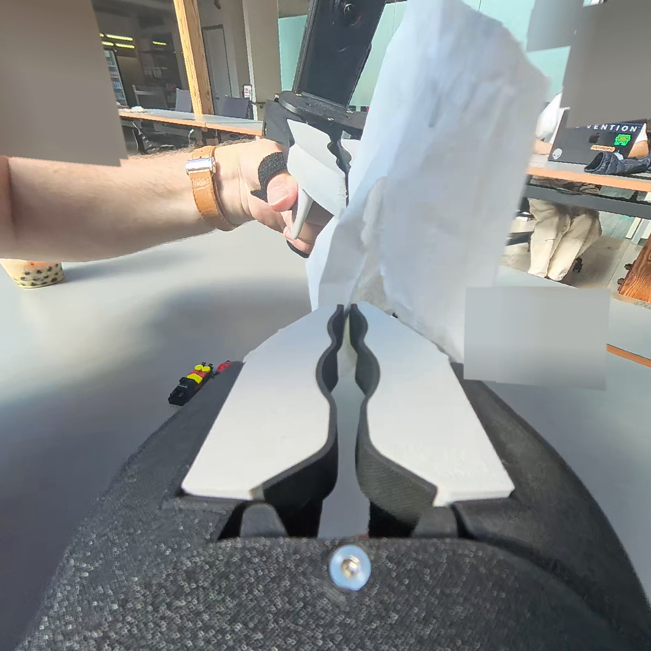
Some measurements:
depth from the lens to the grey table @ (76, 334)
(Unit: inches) 16.6 inches.
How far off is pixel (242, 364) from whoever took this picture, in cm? Roughly 9.5 centimetres from the viewpoint.
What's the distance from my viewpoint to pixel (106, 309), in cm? It's roughly 47.0 centimetres from the lens.
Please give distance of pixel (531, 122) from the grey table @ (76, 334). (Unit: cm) The distance is about 48.7 centimetres.
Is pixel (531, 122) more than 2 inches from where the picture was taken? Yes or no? yes
